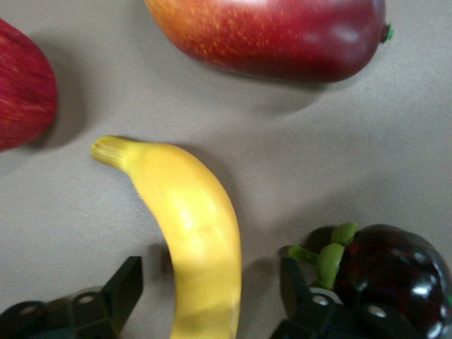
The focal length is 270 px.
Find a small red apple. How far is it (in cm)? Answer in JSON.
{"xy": [21, 85], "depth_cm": 12.5}
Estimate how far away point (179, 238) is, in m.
0.133
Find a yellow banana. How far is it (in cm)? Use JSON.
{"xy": [194, 234], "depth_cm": 13.1}
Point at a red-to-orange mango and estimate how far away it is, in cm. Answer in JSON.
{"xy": [275, 36], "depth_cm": 11.5}
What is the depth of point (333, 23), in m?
0.112
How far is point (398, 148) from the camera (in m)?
0.162
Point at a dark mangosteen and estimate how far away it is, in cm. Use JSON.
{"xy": [388, 271], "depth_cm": 11.7}
